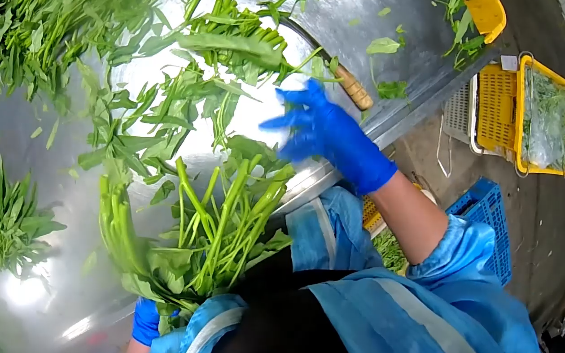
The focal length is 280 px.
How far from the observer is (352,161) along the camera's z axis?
0.292 meters

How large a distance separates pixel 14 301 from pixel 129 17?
91.9 cm

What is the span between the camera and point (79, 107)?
397mm

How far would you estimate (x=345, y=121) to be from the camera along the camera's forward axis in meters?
0.287

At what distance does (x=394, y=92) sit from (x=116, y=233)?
465 mm

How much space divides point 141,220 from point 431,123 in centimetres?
144.0

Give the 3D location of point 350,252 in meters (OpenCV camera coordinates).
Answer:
(0.095, 0.102, 0.361)

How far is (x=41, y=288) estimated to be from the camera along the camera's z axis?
1.582 feet

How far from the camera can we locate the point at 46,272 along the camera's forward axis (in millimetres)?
477

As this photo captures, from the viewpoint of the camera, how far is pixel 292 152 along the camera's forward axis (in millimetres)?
342

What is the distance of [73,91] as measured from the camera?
15.49 inches

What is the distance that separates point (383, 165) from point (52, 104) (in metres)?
0.571

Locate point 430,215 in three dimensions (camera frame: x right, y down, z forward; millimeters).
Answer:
(174, 42, 287)

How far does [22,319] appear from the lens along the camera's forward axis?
0.499m

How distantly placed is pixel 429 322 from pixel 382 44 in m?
0.435

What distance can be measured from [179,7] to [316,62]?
9.80 inches

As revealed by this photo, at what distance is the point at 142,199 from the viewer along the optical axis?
1.494 ft

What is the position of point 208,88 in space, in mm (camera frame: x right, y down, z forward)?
(-109, -135, 395)
